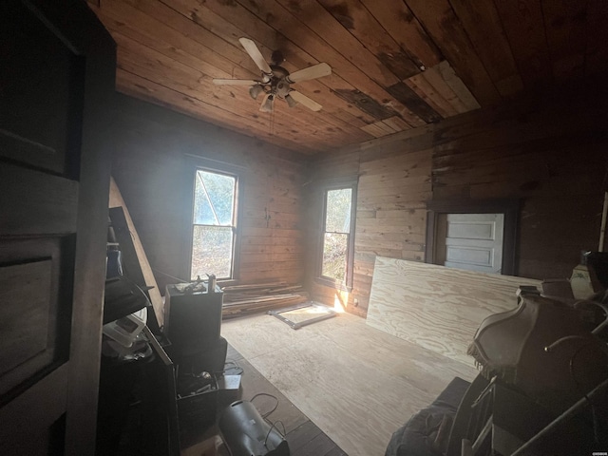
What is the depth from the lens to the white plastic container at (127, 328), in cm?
136.5
